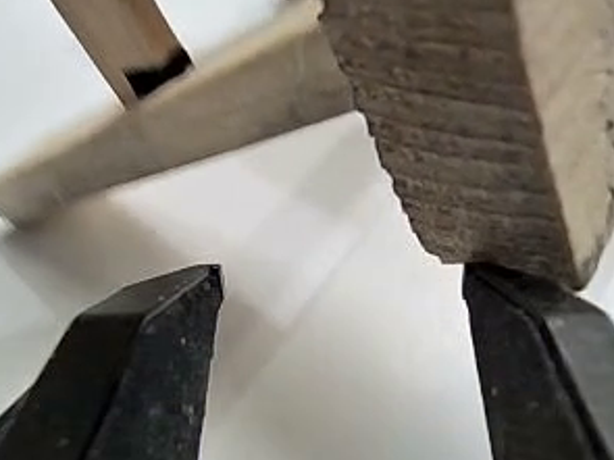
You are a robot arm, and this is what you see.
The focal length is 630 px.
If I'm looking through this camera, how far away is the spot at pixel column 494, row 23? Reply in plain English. The distance from the camera to the spot at pixel column 494, row 23 comes out to 0.069 metres.
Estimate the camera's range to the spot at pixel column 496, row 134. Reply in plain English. From the lens, the spot at pixel column 496, row 134 is about 0.076 metres away.
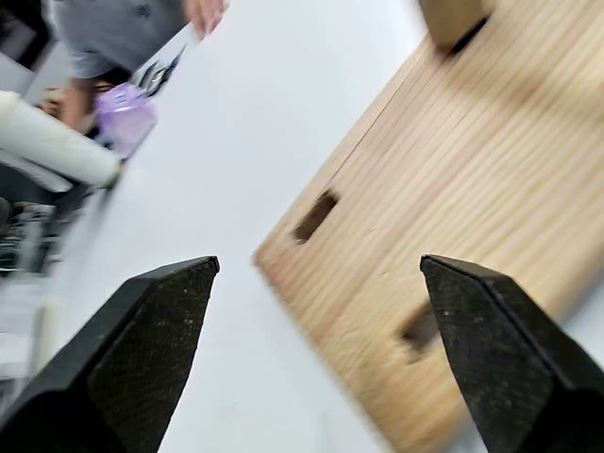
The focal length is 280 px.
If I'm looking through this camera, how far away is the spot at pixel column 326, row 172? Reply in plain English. The distance from the camera to the spot at pixel column 326, row 172 comes out to 0.180 metres.
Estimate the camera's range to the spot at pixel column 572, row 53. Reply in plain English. From the lens, the spot at pixel column 572, row 53 is about 0.119 metres away.
